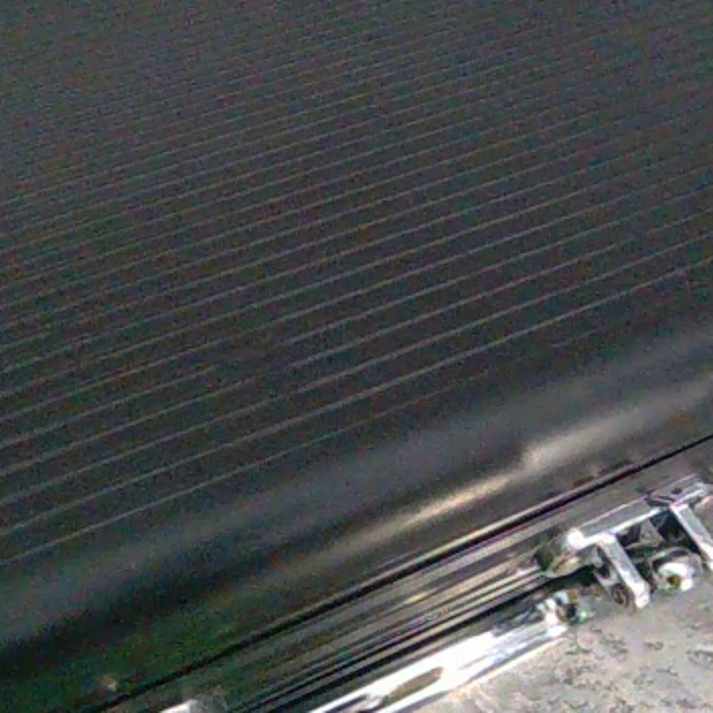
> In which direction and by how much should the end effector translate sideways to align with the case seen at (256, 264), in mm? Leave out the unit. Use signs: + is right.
-10
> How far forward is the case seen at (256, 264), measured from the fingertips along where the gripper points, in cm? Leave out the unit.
5.9
